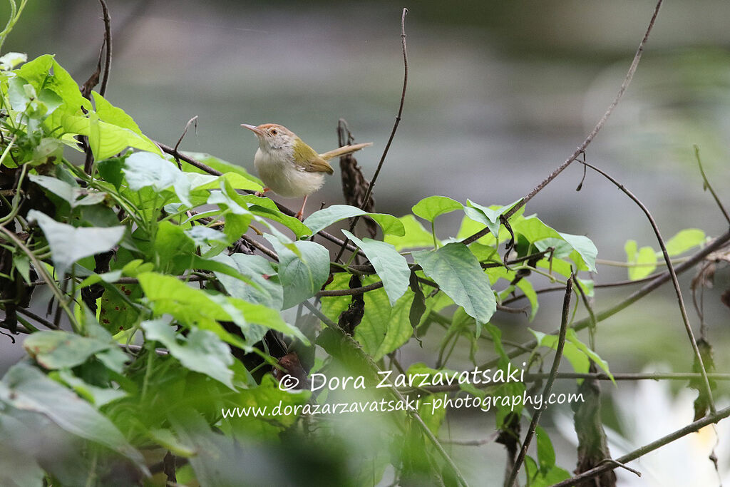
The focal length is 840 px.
### which is larger the thin twig @ x=389, y=140 or the green leaf @ x=209, y=307
the thin twig

### For a two-finger grasp, how wide is the bare branch @ x=673, y=280?
0.005 m

### closer one? the green leaf @ x=209, y=307 / the thin twig @ x=389, y=140
the green leaf

